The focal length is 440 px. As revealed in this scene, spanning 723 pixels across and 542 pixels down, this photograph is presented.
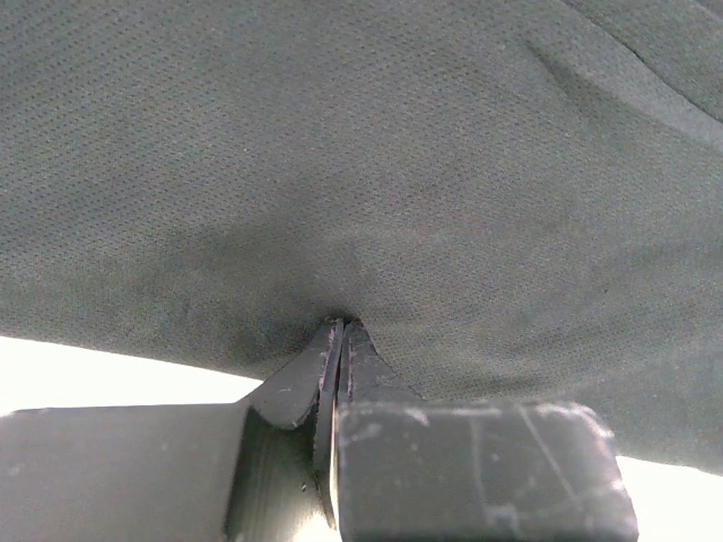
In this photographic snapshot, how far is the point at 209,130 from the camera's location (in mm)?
111

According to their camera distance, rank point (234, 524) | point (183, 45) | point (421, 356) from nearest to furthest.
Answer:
1. point (234, 524)
2. point (183, 45)
3. point (421, 356)

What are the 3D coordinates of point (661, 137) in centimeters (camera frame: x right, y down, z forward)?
(8.3, -3.9, 12.3)

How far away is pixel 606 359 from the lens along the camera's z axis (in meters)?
0.15

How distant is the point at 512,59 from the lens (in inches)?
4.37

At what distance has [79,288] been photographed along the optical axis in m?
0.12

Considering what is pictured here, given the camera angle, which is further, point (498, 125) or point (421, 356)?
point (421, 356)

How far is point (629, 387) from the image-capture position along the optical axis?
16.2 cm

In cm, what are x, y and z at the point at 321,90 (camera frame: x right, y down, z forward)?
(-1.1, -4.7, 11.1)

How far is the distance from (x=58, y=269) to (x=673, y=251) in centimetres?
18.1

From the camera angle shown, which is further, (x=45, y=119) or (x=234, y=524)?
(x=45, y=119)

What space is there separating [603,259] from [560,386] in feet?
0.17

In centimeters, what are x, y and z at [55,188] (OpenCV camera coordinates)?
(-7.8, -2.3, 11.0)

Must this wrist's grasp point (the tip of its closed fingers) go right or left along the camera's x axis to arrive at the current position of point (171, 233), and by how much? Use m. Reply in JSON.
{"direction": "left", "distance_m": 0.047}

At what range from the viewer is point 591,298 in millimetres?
142

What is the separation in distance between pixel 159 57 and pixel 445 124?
0.236ft

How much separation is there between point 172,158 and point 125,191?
0.60 inches

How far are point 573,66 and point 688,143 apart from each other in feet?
0.14

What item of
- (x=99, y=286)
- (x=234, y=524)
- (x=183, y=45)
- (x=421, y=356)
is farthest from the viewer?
(x=421, y=356)

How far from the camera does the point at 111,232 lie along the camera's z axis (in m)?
0.12

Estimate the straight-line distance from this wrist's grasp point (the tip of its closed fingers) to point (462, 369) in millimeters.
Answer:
43

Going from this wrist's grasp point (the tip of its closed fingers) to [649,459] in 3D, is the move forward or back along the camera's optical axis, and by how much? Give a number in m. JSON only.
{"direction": "forward", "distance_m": 0.033}

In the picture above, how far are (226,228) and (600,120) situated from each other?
107mm

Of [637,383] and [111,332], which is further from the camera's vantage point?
[637,383]

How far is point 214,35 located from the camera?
0.330 ft

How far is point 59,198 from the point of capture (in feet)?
0.36

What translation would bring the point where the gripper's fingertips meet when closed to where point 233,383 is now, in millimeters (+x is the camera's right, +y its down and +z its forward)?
(-39, 20, 1)
